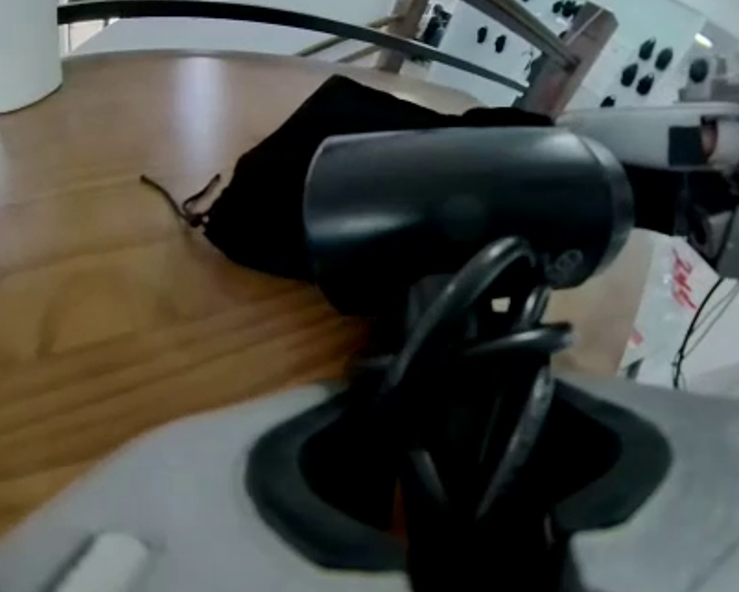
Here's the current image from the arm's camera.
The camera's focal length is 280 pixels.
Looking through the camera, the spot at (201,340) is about 13.2 cm away.
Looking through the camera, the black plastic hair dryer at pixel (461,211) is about 9.0 cm away.
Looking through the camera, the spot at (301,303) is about 15.5 cm away.
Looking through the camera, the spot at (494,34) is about 213.2 cm away.
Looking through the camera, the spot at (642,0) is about 78.8 cm away.
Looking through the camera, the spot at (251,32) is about 117.9 cm away.
